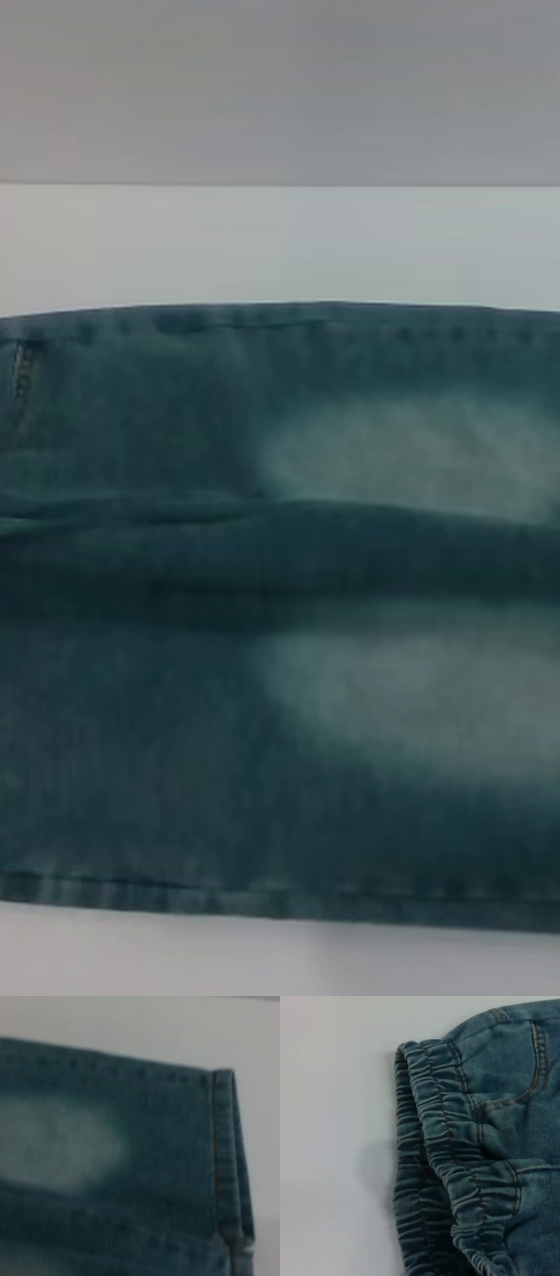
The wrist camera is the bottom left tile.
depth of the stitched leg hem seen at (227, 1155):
30 centimetres.
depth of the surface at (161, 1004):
42 centimetres.
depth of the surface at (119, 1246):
23 centimetres.
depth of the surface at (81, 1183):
28 centimetres.
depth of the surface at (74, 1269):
24 centimetres.
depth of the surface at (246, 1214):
27 centimetres.
